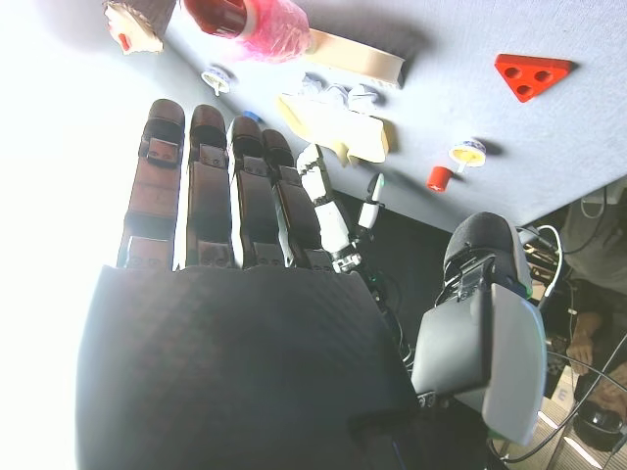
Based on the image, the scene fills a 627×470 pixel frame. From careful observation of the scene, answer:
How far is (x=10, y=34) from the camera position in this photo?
34.7 centimetres

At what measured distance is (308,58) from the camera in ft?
0.899

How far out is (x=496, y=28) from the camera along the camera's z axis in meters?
0.221

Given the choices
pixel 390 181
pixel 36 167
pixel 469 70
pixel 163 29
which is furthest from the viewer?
pixel 390 181

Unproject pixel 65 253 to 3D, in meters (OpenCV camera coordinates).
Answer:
(-0.403, 0.002, 0.487)

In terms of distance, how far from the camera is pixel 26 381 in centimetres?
48.8

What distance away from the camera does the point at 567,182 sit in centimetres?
37.1

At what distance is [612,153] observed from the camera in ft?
0.949

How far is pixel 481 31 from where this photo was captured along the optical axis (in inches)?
8.99

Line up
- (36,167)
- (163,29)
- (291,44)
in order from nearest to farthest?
(291,44), (163,29), (36,167)

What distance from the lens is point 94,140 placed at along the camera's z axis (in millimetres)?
464

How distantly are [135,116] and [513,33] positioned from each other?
51.7cm

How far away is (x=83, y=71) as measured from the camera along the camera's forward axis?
1.360 ft

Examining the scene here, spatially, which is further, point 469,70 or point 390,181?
point 390,181

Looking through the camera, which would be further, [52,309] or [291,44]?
[52,309]

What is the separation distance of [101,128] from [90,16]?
149 millimetres

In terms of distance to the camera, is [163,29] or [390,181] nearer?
[163,29]

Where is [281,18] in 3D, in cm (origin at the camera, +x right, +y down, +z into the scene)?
(-2.1, -15.0, 19.4)

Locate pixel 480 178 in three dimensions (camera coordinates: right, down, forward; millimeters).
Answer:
(247, -109, 459)

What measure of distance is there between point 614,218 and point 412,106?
132.7 cm

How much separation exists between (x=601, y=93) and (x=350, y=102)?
0.247 metres

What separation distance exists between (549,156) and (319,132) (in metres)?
0.335

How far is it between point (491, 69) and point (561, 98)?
6.5 cm
